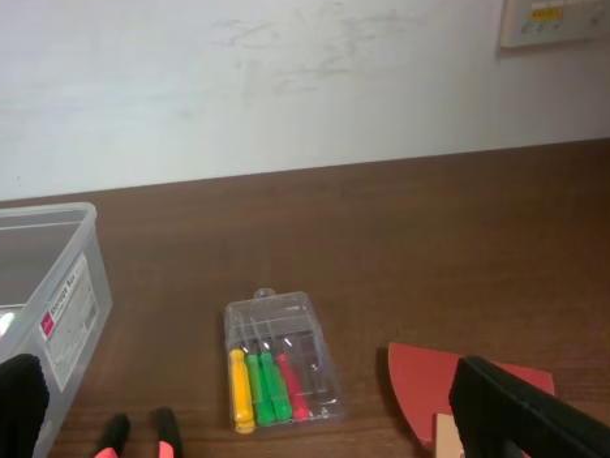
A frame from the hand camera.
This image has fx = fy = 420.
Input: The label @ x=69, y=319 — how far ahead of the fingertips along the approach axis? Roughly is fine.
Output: About 17cm, forward only.
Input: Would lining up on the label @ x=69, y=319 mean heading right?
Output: no
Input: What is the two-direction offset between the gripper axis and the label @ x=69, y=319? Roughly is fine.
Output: Go 13cm to the left and 12cm down.
